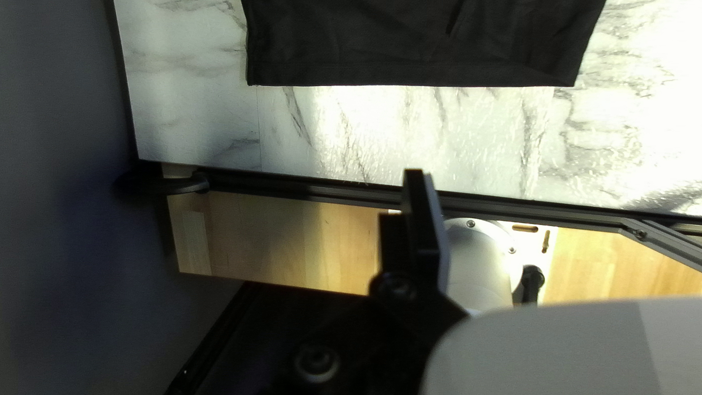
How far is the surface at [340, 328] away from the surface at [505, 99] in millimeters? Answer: 455 mm
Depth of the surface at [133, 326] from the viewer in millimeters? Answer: 681 mm
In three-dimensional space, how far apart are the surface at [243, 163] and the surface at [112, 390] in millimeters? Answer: 337 mm
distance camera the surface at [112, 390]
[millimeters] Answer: 652 mm
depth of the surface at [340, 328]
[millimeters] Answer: 100 mm
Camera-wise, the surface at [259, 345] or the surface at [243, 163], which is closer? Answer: the surface at [243, 163]
